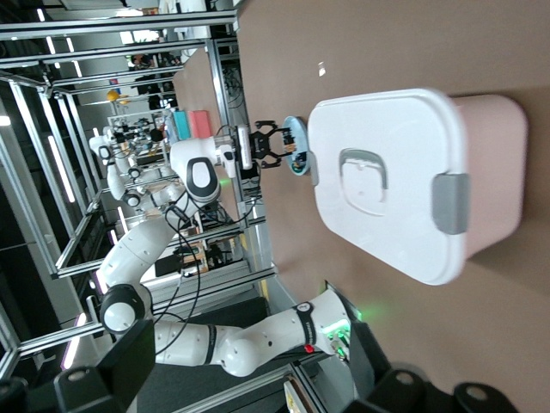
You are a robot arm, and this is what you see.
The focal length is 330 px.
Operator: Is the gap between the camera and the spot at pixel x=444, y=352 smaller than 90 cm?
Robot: yep
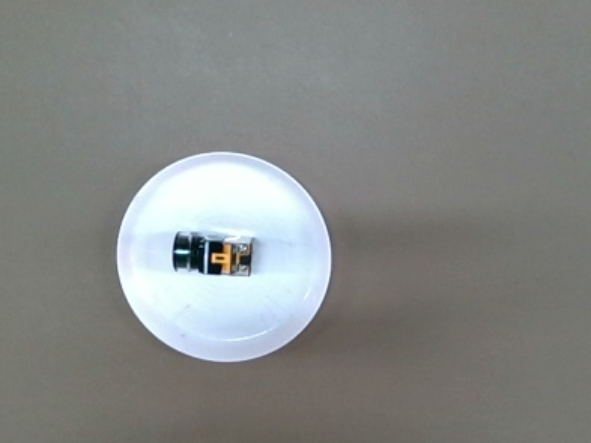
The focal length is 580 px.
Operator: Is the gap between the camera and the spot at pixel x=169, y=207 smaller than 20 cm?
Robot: nope
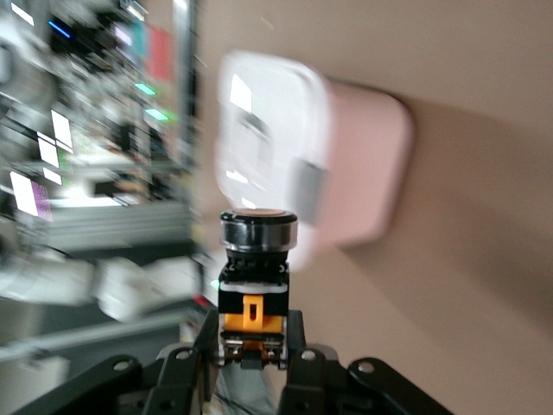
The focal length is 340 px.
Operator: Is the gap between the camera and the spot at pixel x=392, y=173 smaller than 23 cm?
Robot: nope
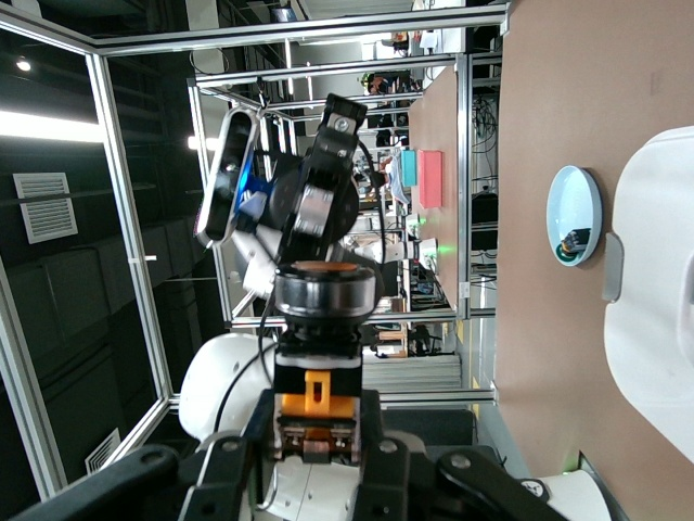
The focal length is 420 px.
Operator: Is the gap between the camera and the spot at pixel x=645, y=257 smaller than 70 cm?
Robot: yep
